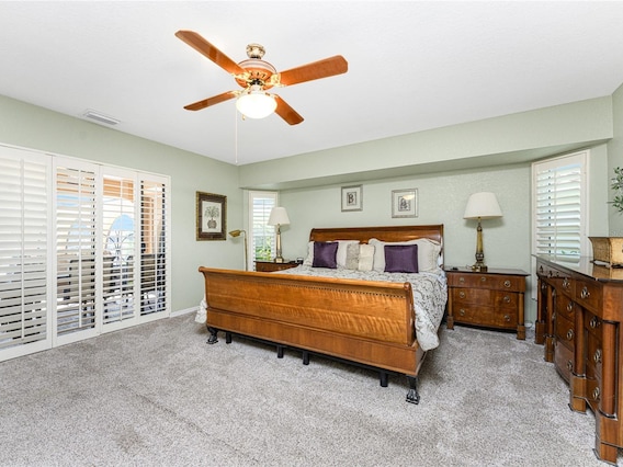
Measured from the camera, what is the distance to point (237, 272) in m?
2.88

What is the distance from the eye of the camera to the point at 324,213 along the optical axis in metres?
5.27

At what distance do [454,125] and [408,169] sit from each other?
76 centimetres

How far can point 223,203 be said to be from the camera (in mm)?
5120

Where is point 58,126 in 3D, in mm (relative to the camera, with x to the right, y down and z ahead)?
(-2851, -1204, 3043)

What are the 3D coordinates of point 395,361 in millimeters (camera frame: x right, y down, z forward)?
(640, 985, 2220)

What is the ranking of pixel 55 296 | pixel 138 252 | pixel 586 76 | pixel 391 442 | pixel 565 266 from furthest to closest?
1. pixel 138 252
2. pixel 55 296
3. pixel 586 76
4. pixel 565 266
5. pixel 391 442

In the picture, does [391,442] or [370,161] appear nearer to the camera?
[391,442]

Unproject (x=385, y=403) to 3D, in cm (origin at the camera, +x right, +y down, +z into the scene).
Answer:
(53, 124, 209)

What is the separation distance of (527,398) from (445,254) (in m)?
2.36

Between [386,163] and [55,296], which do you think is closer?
[55,296]

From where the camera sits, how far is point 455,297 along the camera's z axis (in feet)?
12.3

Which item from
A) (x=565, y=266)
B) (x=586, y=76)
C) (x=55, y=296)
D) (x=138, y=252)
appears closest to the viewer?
(x=565, y=266)

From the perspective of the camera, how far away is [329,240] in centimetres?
492

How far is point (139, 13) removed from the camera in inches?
66.6

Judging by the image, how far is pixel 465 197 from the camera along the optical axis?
4.20m

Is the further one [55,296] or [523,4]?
[55,296]

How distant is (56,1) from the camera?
62.6 inches

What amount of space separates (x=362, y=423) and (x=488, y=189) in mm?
3577

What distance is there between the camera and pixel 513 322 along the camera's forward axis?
3.49 metres

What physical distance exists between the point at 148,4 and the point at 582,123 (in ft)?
12.9

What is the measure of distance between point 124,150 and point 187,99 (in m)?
1.57

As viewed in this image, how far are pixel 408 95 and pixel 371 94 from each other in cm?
37
